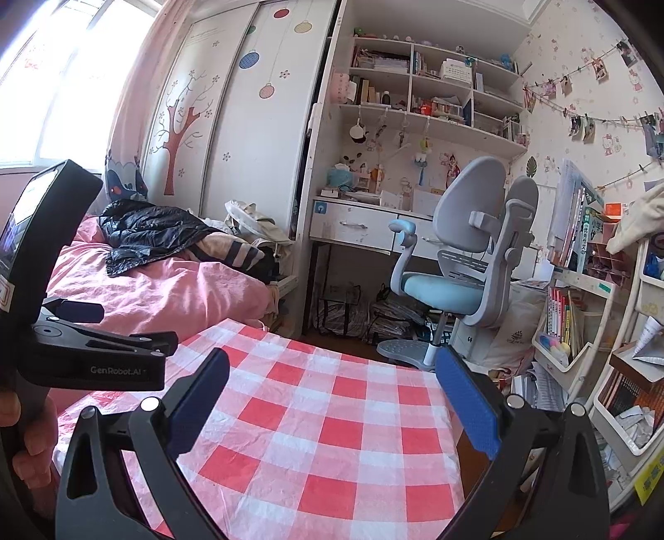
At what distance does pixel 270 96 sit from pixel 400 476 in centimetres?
157.6

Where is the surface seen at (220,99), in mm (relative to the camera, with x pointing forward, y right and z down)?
(1134, -657, -1065)

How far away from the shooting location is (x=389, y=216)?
45.84 inches

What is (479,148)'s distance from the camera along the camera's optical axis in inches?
54.79

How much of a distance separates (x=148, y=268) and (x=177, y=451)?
2.340 feet

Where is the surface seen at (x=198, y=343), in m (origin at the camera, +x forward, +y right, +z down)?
(0.443, -0.261, 0.126)

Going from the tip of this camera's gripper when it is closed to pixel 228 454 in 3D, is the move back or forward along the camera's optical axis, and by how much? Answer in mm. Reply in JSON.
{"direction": "forward", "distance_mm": 101}

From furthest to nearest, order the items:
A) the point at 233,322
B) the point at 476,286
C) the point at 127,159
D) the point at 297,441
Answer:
the point at 127,159, the point at 476,286, the point at 233,322, the point at 297,441

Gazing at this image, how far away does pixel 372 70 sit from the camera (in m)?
1.209

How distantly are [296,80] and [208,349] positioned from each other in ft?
4.480

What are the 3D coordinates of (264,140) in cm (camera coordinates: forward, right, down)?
(116.8, -35.5, -72.8)

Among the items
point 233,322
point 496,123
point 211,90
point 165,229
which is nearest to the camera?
point 233,322

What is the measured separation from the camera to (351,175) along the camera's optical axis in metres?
1.394

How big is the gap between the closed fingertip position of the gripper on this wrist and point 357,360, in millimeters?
394

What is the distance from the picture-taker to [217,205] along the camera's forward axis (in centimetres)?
128.2

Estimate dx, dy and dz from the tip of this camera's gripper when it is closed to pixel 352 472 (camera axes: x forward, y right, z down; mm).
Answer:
(106, 23, 188)

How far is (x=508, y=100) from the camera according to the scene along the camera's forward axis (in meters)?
1.074

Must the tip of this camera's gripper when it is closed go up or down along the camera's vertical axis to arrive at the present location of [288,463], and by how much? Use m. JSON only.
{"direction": "down", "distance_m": 0.177}

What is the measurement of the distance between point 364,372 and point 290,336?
905 mm

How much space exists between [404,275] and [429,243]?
0.393 metres

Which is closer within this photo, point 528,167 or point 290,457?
point 290,457

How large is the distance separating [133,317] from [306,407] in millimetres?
364

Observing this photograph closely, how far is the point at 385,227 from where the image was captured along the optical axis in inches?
46.33

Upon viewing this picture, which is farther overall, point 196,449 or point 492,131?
point 492,131

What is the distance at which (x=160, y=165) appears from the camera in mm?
1278

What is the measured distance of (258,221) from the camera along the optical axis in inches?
41.36

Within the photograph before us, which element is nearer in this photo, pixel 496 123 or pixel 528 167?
pixel 528 167
